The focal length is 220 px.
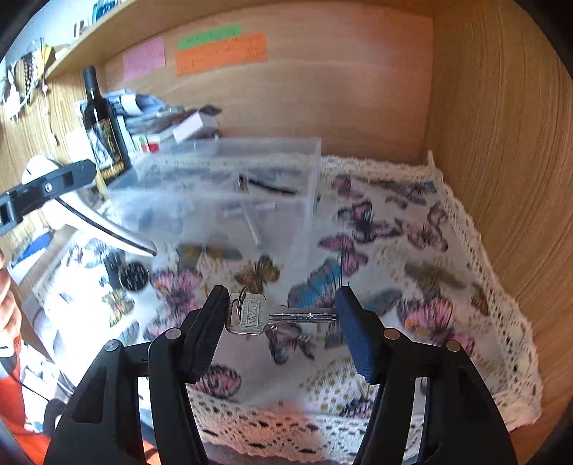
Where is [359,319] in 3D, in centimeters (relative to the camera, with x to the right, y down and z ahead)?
(3.2, 3.4, 8.3)

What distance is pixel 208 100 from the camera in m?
0.390

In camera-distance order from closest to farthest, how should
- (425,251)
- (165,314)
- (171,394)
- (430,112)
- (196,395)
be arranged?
(171,394) < (196,395) < (165,314) < (425,251) < (430,112)

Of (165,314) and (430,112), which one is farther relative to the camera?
(430,112)

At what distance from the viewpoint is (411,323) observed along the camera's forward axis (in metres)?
0.143

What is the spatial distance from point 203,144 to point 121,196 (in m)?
0.168

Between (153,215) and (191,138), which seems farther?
(191,138)

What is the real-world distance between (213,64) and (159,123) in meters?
0.164

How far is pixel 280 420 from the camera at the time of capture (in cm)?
10.1

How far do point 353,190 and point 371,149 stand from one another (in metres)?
0.156

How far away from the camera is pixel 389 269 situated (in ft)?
0.636

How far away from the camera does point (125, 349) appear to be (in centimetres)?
6.2

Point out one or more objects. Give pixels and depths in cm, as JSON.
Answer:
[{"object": "silver key", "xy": [267, 317], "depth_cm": 11.0}]

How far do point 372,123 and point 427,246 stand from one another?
27.1 cm

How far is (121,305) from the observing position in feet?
0.570

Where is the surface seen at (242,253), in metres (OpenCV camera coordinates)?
(-0.040, 0.017, 0.225)

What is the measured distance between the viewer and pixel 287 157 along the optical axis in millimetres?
373

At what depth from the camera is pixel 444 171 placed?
266mm
